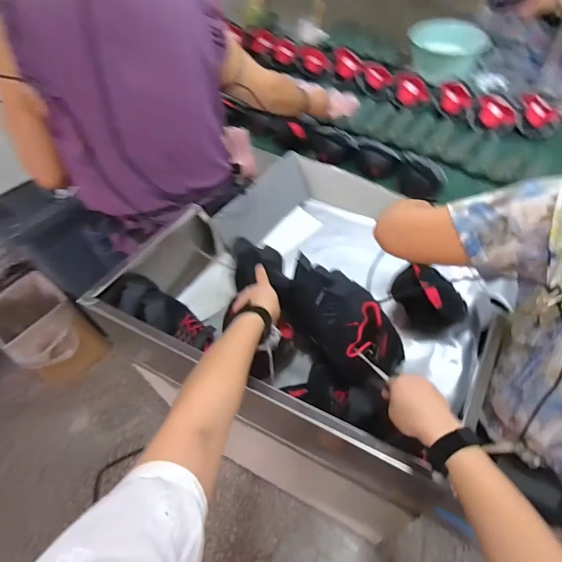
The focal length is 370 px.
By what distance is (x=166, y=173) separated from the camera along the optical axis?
0.93m

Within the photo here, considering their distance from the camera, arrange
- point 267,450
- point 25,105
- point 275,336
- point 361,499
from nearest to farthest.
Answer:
1. point 275,336
2. point 25,105
3. point 361,499
4. point 267,450

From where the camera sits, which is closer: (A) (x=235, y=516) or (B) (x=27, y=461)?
(A) (x=235, y=516)

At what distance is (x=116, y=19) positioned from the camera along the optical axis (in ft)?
2.45

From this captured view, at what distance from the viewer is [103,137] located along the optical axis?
2.735 ft

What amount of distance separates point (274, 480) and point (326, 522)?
235mm

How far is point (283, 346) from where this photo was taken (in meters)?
0.74

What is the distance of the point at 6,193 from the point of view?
1282 millimetres

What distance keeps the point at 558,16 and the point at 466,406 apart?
1.76 metres

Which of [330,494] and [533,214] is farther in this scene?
[330,494]

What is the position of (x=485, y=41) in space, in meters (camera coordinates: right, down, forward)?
(0.847, -0.969, 1.562)

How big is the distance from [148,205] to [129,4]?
371mm

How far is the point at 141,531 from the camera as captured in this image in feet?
0.81

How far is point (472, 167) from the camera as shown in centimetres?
124.5

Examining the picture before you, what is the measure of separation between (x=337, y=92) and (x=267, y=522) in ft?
5.58

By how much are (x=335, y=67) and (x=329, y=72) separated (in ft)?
0.14

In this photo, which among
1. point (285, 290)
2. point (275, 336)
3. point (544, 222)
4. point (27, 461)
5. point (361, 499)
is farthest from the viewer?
point (27, 461)

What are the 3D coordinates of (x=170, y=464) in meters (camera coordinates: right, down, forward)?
(-0.092, 0.158, 0.309)

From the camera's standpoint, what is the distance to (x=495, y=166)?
1239 millimetres

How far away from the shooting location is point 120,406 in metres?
1.66

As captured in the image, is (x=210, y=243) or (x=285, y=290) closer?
(x=285, y=290)

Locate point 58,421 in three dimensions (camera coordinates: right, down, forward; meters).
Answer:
(-0.939, 0.609, 1.618)

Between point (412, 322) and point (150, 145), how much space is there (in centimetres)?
70.1
